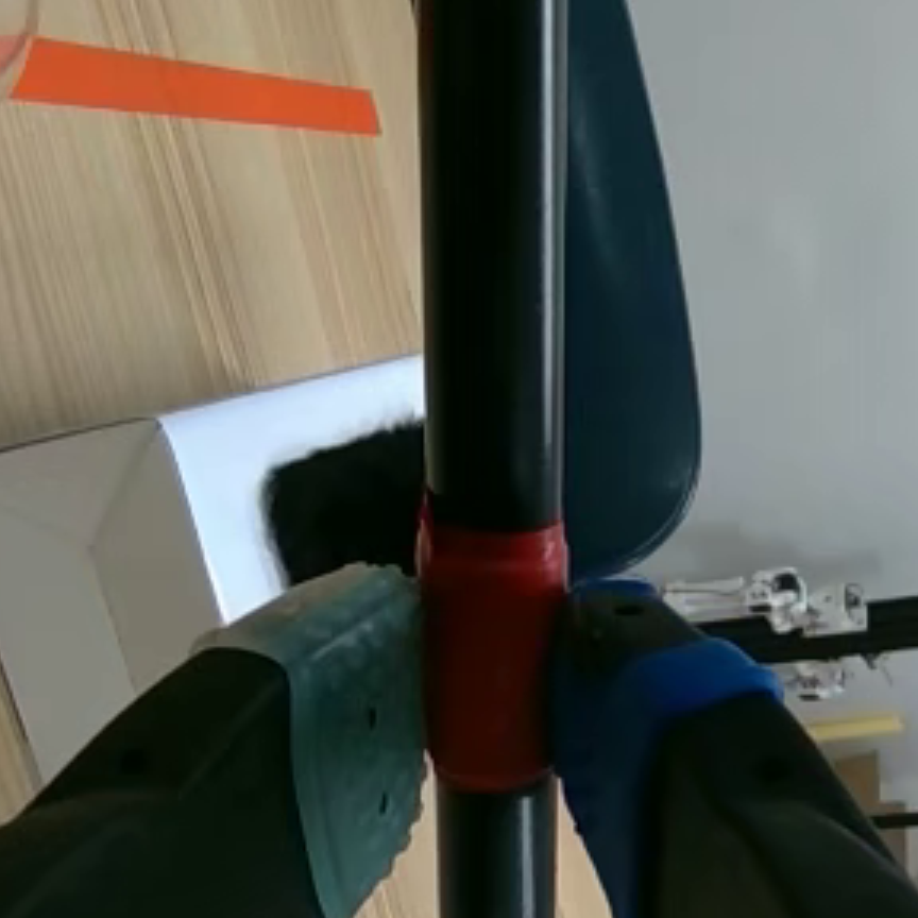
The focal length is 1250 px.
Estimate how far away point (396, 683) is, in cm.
11.8
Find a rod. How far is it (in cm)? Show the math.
Position in the image: (486, 215)
Endpoints: (422, 596), (559, 596)
Apparent size = 559 − 422 = 137 px
Physical size ≈ 1.3 cm
Distance = focal length × physical size / apparent size = 1250 × 1.3 / 137 = 11.9 cm
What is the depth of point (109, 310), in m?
0.397
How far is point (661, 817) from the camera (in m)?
0.101
